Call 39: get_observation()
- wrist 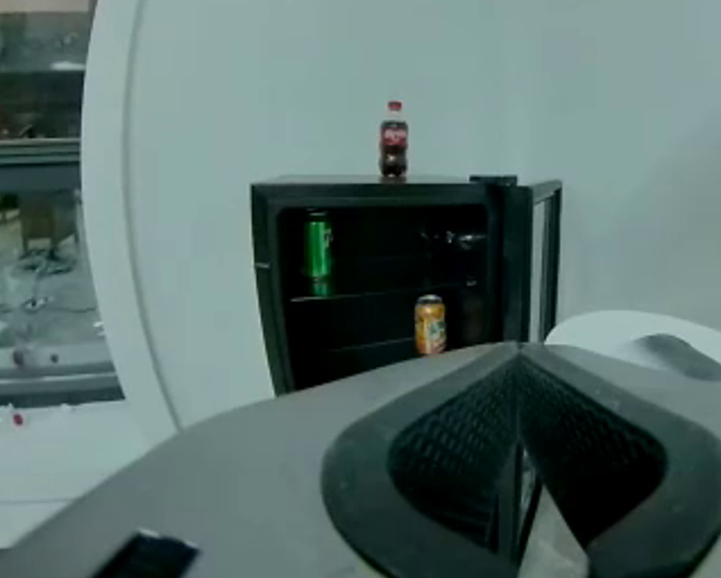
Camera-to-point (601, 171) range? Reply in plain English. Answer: In camera coordinates, point (601, 171) has a depth of 61.0 cm.
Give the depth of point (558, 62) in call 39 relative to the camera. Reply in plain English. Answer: The depth of point (558, 62) in call 39 is 62.6 cm.
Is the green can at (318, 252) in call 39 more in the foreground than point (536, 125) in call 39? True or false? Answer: True
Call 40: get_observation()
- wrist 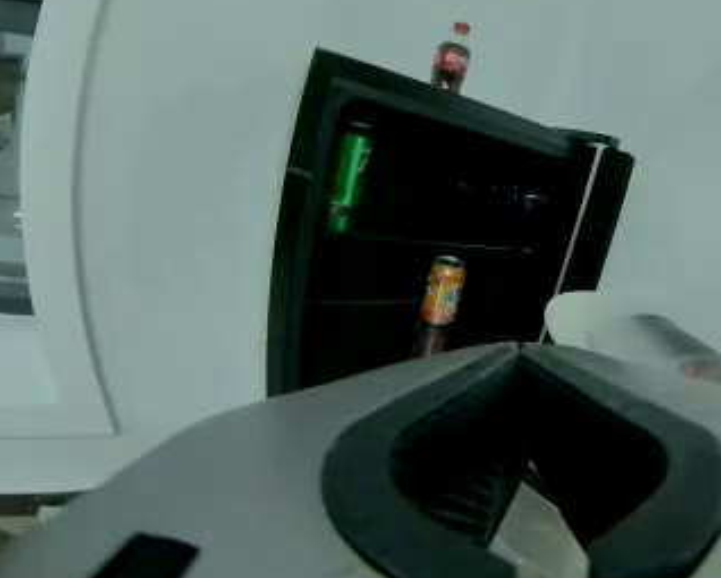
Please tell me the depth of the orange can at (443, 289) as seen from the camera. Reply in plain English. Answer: Looking through the camera, the orange can at (443, 289) is about 58.2 cm away.
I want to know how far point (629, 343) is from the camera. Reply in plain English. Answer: The estimated depth of point (629, 343) from the camera is 14.2 cm.
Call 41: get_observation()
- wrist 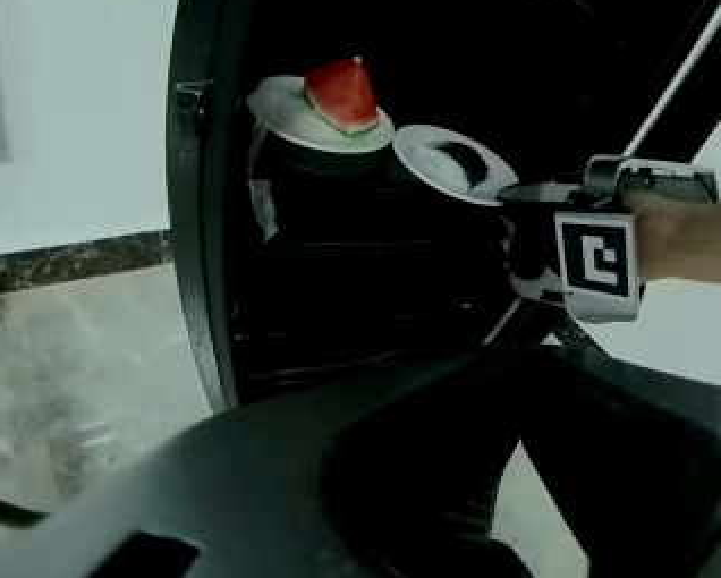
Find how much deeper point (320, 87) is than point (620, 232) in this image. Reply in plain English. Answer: The depth of point (320, 87) minus the depth of point (620, 232) comes out to 17.4 cm.
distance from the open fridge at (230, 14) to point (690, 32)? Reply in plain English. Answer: The straight-line distance between the open fridge at (230, 14) and point (690, 32) is 34.4 cm.
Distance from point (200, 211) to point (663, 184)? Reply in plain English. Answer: Measured in 3D, the distance from point (663, 184) to point (200, 211) is 30.4 cm.
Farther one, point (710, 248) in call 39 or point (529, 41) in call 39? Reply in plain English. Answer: Of point (710, 248) in call 39 and point (529, 41) in call 39, the more remote from the camera is point (529, 41) in call 39.
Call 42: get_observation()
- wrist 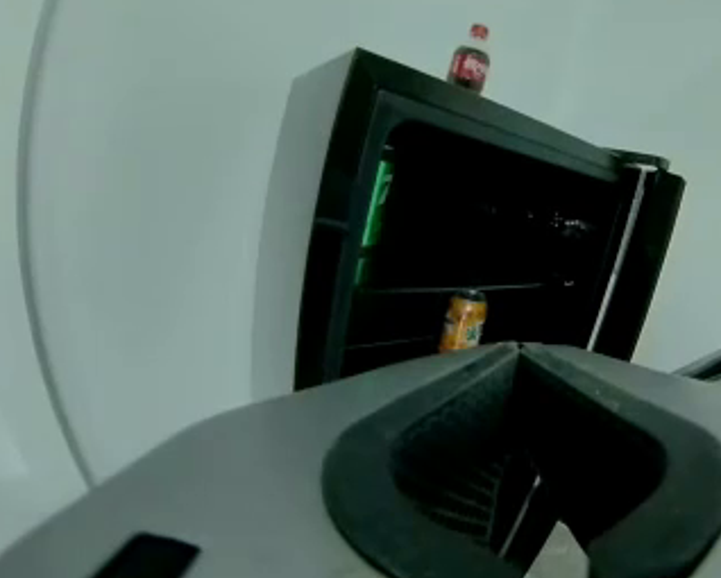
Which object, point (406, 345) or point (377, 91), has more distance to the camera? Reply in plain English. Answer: Of the pair point (406, 345) and point (377, 91), the one farther out is point (406, 345).
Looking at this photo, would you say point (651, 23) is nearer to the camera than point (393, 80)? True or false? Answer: False
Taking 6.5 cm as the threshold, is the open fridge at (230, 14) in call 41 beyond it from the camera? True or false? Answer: True
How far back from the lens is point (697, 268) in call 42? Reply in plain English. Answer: The camera sees point (697, 268) in call 42 at a depth of 48.2 cm.
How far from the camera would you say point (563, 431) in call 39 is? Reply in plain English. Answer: The z-distance from the camera to point (563, 431) in call 39 is 8.4 cm.
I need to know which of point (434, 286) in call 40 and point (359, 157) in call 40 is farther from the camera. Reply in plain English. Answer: Looking at point (434, 286) in call 40 and point (359, 157) in call 40, the one further back is point (434, 286) in call 40.
